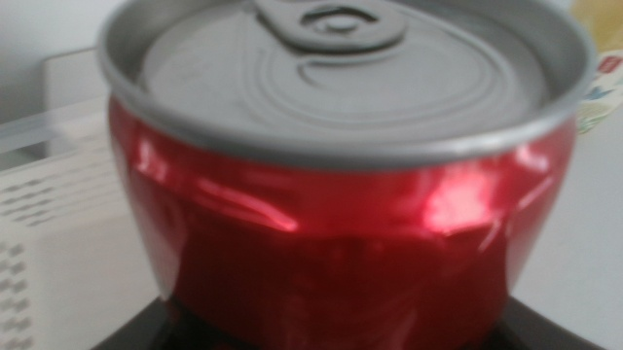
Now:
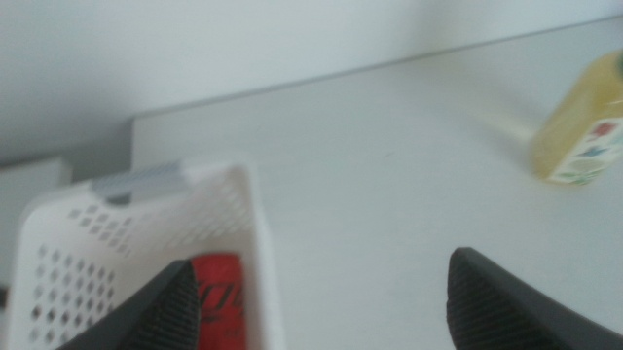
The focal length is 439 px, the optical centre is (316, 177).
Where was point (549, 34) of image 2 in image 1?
out of view
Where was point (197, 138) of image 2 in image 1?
hidden
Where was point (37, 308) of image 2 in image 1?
out of view
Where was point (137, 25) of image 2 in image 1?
out of view
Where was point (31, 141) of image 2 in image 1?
out of view
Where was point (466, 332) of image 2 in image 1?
on the gripper
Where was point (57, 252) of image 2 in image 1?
out of view
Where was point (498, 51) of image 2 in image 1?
out of view
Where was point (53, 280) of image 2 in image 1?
out of view
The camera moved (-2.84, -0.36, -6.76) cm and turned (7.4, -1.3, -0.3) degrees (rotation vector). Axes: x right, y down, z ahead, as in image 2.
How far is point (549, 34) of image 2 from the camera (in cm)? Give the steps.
Match in image 1: out of view, so can't triangulate
Depth ≈ 52.6 cm
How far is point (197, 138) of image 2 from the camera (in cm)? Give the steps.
Match in image 1: hidden, so can't triangulate
Depth ≈ 52.4 cm
